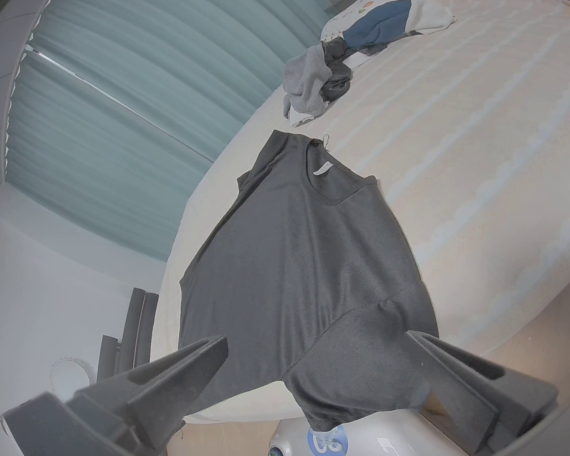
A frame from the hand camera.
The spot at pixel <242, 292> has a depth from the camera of three hundred twenty-five millimetres.
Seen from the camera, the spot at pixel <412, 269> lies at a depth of one hundred forty-one millimetres.
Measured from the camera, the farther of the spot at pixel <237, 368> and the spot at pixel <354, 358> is the spot at pixel <237, 368>.
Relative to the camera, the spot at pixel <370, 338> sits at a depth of one hundred forty-one millimetres.
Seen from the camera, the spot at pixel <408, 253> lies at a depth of one hundred fifty-two millimetres.
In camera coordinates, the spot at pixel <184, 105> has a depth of one thousand three hundred eleven millimetres.
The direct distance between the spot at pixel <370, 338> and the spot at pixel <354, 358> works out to twenty-four millimetres.
